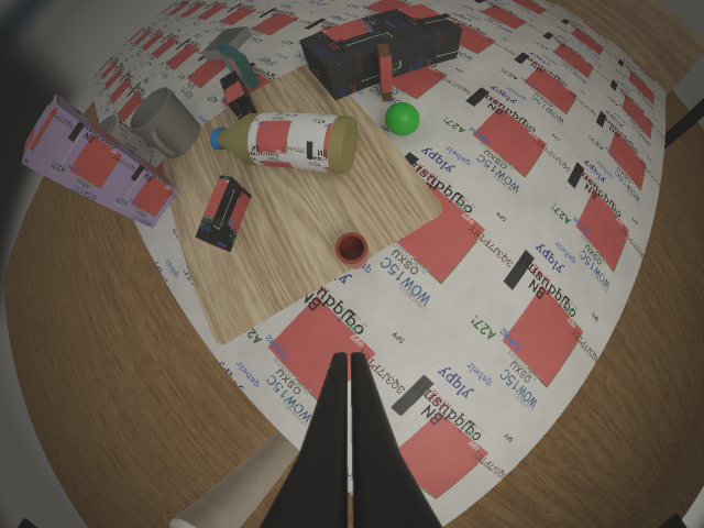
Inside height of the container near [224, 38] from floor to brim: 2.3 cm
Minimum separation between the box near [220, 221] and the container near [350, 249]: 13.2 cm
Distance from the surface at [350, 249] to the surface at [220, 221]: 14.6 cm
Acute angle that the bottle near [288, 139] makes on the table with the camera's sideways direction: 14°
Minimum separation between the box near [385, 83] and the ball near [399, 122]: 3.2 cm
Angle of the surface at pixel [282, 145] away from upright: 44°
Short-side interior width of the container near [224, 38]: 6.4 cm
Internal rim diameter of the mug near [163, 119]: 7.7 cm
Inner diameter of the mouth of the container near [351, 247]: 2.4 cm
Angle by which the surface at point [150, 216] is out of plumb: 0°
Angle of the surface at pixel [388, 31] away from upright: 90°
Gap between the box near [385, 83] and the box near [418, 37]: 0.9 cm
